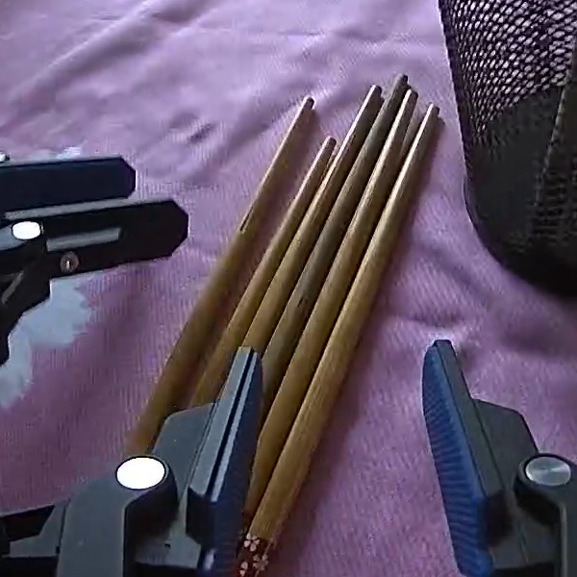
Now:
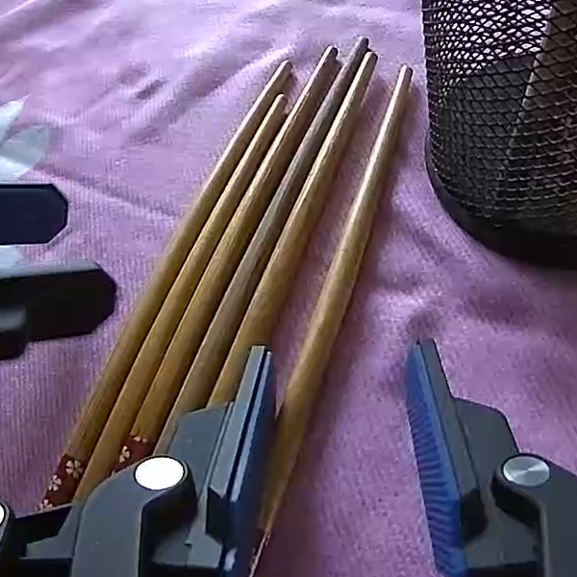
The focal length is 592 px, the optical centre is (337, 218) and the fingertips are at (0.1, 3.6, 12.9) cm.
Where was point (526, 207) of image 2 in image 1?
[559, 238]
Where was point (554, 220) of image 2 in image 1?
out of view
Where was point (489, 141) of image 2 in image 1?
[522, 179]
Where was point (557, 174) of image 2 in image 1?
out of view
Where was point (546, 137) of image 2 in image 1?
[575, 173]
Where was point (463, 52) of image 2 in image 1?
[486, 102]
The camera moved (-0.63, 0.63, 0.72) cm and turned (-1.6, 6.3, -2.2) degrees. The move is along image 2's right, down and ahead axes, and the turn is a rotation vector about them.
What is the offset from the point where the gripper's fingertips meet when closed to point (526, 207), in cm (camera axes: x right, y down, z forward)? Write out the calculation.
In image 1: (559, 238)
Lens distortion: too large to triangulate
Depth by eye ≈ 13.1 cm
Right of the camera = (x − centre x) × depth ÷ focal length = (526 − 337) × 13.1 ÷ 592 = 4.2 cm
Down from the camera = (y − centre y) × depth ÷ focal length = (207 − 218) × 13.1 ÷ 592 = -0.2 cm
Offset = (right, down, depth) − fingertips = (4.2, -0.2, 13.1) − (0.1, 3.6, 12.9) = (4.1, -3.8, 0.2) cm
Between the fingers? no
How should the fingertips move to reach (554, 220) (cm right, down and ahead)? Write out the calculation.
In image 1: out of view, so can't triangulate
Depth by eye ≈ 12.9 cm
Right of the camera ≈ 5.0 cm
Down from the camera ≈ 0.1 cm
Offset = (right, down, depth) − fingertips = (5.0, 0.1, 12.9) − (0.1, 3.6, 12.9) = (4.9, -3.5, 0.0) cm
Between the fingers? no
